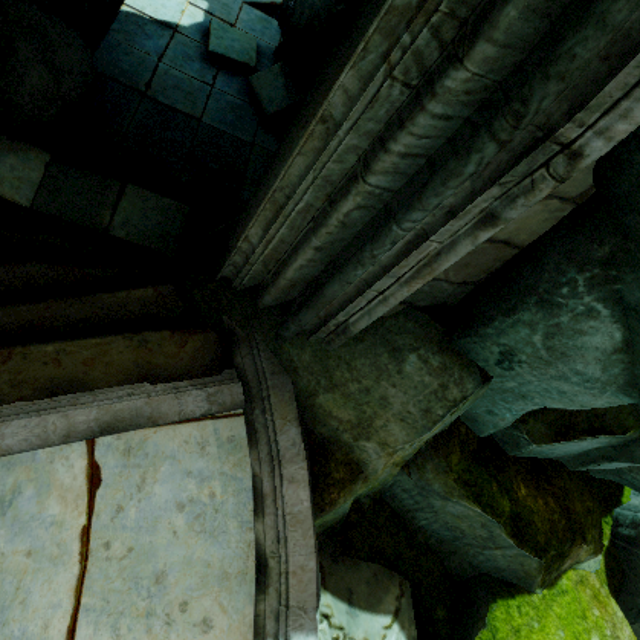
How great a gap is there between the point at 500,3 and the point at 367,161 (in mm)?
1102

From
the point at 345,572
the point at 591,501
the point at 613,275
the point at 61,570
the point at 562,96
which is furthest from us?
the point at 591,501

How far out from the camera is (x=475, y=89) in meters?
2.34

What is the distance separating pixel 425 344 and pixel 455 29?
90.5 inches

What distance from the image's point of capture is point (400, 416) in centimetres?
425

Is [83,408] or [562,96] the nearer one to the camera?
[562,96]

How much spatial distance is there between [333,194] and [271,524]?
8.74ft

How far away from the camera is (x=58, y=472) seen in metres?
3.59

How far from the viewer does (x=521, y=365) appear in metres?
3.56

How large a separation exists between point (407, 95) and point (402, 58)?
0.78 ft

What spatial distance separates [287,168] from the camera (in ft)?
10.9

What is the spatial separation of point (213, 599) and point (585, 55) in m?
4.05

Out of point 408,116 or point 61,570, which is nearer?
point 408,116

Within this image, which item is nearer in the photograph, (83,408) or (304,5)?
(83,408)

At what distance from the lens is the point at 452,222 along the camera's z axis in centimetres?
280

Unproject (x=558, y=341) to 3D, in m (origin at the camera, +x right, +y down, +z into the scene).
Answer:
(1.52, 0.12, 3.17)

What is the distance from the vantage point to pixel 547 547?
5.06 metres

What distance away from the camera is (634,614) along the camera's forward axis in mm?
6457

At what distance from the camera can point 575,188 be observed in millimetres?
2634

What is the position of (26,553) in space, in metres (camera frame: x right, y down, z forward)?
(-1.96, 1.55, 3.34)

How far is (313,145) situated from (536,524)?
4.29 metres

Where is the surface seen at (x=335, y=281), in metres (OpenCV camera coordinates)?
(0.11, -0.29, 3.53)

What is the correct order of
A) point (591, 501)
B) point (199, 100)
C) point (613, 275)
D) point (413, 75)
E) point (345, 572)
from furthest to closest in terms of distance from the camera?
point (199, 100)
point (591, 501)
point (345, 572)
point (613, 275)
point (413, 75)
